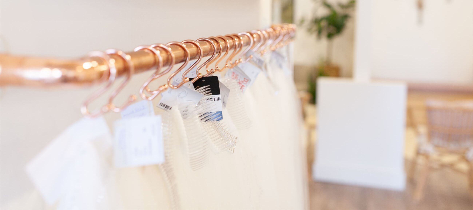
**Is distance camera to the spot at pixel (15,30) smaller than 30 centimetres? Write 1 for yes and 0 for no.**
0

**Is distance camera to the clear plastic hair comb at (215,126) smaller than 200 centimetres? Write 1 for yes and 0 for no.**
1

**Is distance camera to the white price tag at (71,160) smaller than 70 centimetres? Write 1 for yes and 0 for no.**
1

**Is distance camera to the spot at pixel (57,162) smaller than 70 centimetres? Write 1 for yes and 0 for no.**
1

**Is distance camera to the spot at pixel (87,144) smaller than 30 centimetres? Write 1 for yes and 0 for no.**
0

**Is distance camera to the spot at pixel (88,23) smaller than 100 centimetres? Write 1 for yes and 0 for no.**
1

